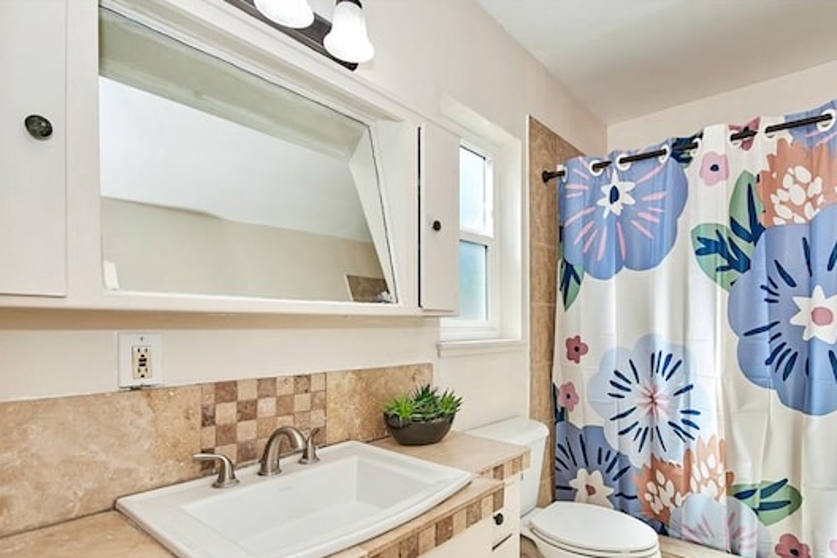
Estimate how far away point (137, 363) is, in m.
0.907
